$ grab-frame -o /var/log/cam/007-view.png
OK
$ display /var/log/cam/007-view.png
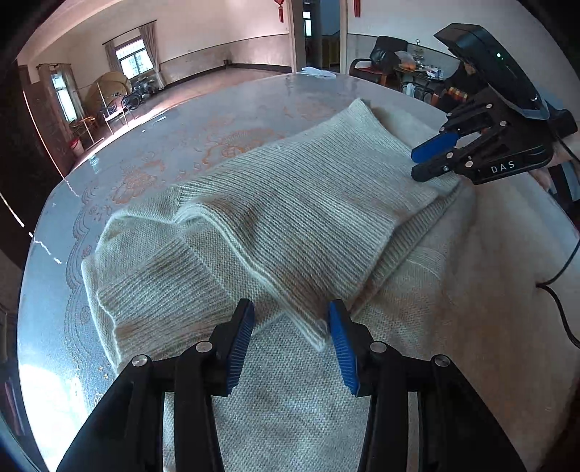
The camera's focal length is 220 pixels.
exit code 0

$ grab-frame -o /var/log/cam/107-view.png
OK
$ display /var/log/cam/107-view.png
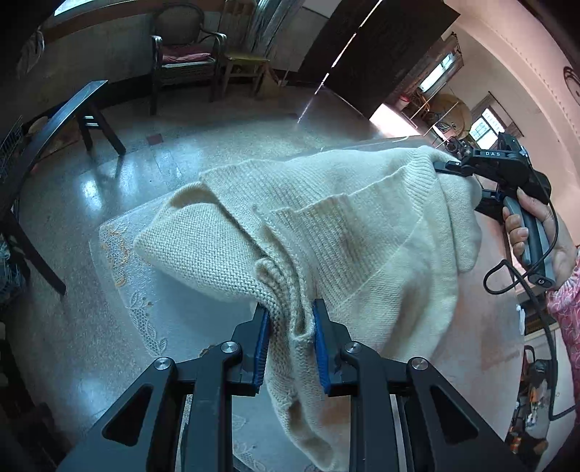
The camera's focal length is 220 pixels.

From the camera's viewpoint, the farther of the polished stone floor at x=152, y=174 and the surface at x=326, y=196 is the polished stone floor at x=152, y=174.
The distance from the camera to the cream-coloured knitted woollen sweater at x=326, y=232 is 5.8 inches.
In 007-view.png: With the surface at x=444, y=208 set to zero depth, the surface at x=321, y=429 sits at -3.4 inches.
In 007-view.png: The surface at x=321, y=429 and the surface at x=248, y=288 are 3.5 inches apart.
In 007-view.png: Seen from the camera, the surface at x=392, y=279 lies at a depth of 5.3 inches.
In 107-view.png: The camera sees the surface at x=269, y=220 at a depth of 5.1 inches.
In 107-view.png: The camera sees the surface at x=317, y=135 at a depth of 70.8 inches.
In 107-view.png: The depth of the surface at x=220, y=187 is 5.5 inches.
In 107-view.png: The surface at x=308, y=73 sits 91.9 inches from the camera.
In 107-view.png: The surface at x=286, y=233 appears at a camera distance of 5.0 inches.
